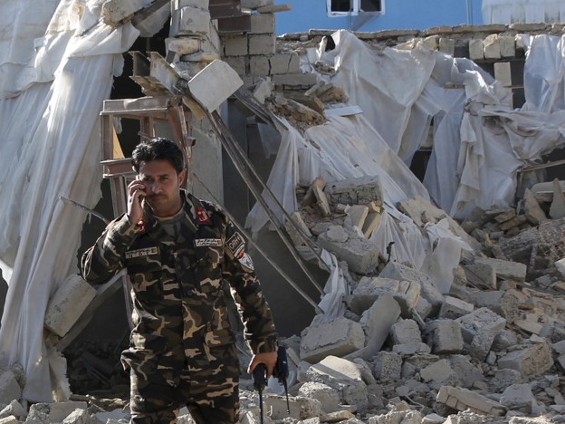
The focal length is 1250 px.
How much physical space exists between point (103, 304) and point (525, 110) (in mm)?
6928

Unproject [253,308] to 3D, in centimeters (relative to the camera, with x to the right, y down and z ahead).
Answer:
(-11, 37, 474)

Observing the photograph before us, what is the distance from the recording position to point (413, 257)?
11669 millimetres

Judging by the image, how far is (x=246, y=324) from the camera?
4.74 metres

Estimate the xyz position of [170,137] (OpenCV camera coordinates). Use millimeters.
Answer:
(-841, -563, 9380)

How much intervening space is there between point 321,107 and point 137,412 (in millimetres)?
8772

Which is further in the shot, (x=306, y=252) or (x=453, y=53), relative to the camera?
(x=453, y=53)

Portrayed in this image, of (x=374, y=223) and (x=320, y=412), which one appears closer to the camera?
(x=320, y=412)

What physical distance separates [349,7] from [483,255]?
257 inches

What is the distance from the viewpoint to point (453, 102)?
15.7 metres

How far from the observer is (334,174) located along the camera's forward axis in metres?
11.7

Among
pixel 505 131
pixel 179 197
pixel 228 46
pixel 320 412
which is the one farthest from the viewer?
pixel 505 131

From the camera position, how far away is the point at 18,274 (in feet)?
30.5

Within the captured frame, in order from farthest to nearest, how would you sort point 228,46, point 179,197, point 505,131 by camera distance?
point 505,131
point 228,46
point 179,197

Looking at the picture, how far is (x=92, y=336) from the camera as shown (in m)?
11.1

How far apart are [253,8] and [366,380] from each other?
4.30 meters

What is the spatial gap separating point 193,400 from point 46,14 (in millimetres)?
6239

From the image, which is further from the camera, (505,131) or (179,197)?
(505,131)

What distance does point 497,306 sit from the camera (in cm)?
1109

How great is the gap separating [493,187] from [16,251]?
759 centimetres

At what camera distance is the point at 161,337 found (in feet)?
14.8

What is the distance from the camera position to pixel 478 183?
1534 cm

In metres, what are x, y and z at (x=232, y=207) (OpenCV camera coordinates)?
(-0.46, -0.05, 11.36)
